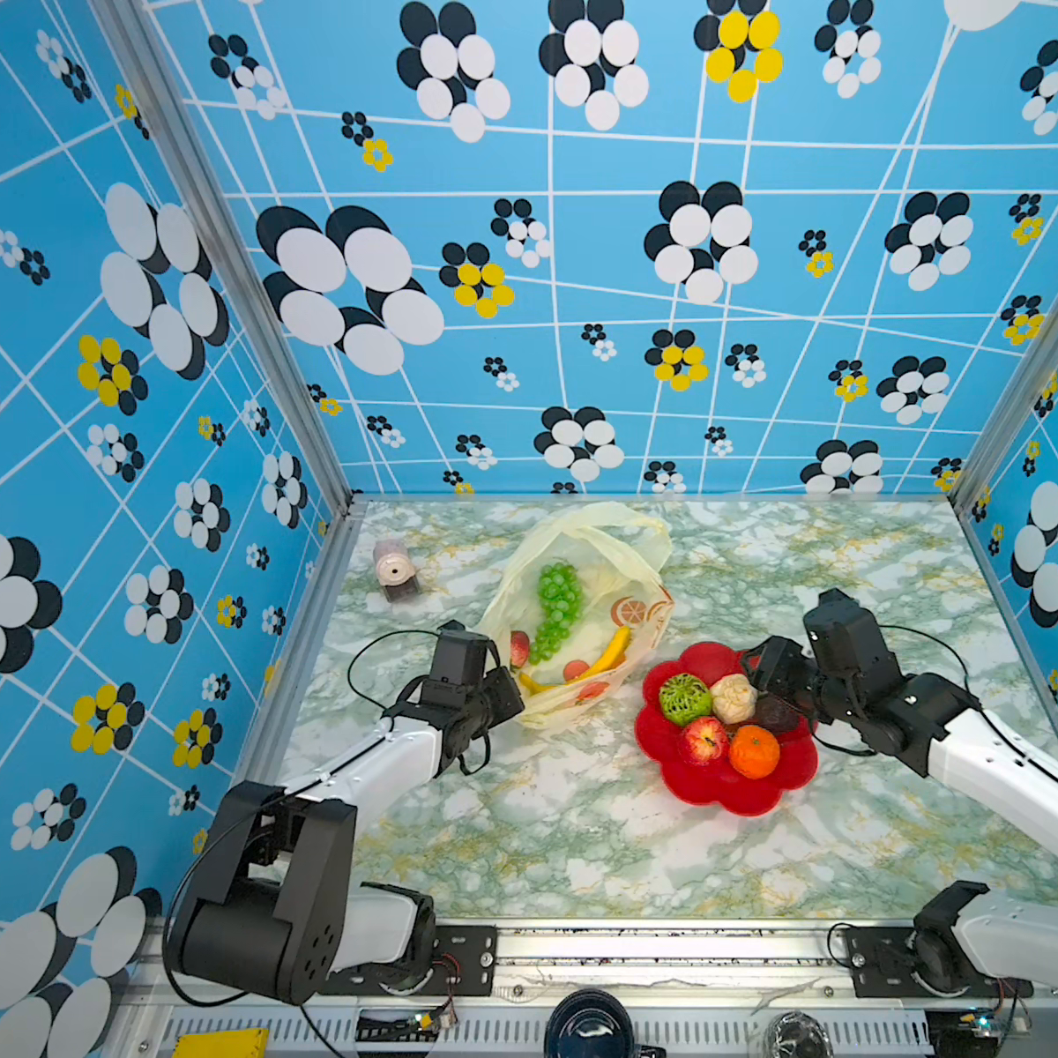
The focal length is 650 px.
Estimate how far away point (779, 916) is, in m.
0.787
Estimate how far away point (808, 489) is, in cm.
125.7
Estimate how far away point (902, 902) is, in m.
0.792
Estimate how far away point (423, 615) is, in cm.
106.0
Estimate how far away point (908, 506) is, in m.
1.218
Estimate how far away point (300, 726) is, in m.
0.947
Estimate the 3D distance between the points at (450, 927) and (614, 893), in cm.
19.9
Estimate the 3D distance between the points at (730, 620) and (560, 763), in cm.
35.7
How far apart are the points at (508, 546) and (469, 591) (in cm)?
11.5
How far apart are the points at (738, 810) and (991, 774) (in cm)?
36.1
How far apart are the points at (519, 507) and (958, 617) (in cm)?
78.0
